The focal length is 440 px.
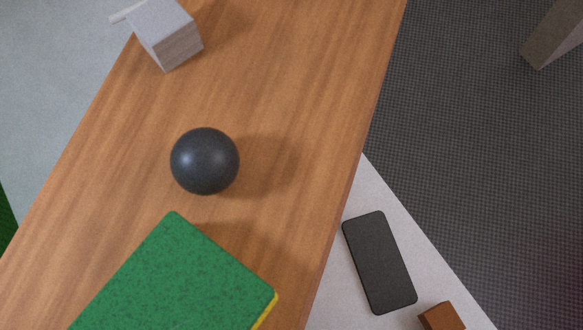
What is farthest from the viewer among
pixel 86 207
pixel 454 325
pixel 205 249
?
pixel 454 325

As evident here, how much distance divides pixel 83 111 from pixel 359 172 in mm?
484

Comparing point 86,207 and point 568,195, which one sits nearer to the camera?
point 86,207

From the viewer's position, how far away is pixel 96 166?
0.880ft

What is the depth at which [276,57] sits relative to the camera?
0.292 m

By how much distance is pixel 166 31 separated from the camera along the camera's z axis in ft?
0.870

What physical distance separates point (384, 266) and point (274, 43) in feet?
1.466

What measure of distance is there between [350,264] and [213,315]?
1.567ft

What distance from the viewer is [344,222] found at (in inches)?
26.60

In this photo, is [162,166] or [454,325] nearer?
[162,166]

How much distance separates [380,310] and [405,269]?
0.229ft

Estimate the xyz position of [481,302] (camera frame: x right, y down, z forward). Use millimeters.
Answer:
(657, 474, 1532)

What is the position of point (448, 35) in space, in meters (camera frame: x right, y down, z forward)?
(0.684, -0.565, 1.932)

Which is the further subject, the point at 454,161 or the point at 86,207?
the point at 454,161

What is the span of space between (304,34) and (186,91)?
87 millimetres

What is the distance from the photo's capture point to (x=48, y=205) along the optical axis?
0.260 meters

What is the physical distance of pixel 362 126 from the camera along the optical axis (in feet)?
0.894

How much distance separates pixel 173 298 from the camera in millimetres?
210

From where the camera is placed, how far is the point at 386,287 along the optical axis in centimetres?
63.9

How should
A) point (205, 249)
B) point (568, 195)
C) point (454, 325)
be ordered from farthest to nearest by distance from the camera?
point (568, 195), point (454, 325), point (205, 249)

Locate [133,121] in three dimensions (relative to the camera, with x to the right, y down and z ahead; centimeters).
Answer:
(-9.9, -2.7, 27.9)

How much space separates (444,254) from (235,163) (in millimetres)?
1509

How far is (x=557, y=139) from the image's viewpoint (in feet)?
5.708
